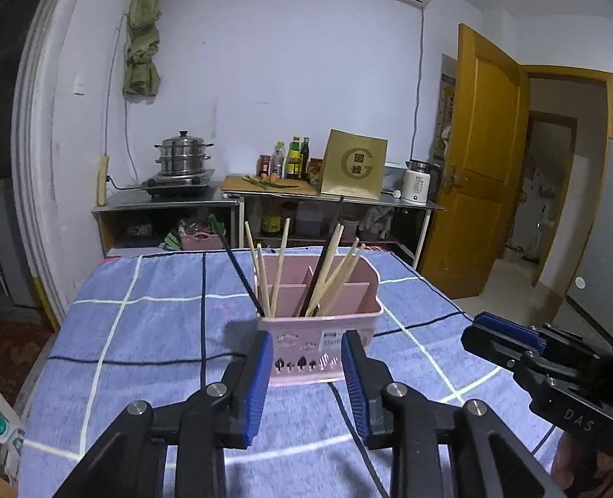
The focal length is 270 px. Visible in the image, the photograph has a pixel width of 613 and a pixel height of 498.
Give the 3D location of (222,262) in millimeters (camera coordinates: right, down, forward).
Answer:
(-187, 28, 580)

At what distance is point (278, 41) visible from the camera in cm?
127.3

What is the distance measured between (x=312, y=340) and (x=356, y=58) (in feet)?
5.717

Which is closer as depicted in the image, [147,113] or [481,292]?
[147,113]

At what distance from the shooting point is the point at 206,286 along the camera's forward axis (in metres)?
0.492

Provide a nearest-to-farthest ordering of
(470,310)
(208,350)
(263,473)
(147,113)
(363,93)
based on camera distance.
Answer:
(263,473), (208,350), (147,113), (363,93), (470,310)

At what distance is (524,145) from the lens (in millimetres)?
1450

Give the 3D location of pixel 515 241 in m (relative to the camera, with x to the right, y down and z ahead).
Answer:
(2.909, -0.157, 2.953)

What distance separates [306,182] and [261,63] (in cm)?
80.1

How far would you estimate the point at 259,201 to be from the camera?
1.518m

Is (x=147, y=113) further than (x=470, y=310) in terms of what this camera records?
No

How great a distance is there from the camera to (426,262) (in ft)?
5.264

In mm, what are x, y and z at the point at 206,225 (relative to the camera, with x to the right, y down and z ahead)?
(-475, -115, 1224)

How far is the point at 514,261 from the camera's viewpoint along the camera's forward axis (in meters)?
2.887

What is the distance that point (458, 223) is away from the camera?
1564mm

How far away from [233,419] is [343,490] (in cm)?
23.1

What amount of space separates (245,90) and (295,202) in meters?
0.754

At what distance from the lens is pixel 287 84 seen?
1405 mm

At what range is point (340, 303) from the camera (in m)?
0.335

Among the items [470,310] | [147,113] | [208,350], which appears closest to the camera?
[208,350]

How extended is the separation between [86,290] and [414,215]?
165.3cm

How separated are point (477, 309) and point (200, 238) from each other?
1.965 meters

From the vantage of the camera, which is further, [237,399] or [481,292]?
[481,292]
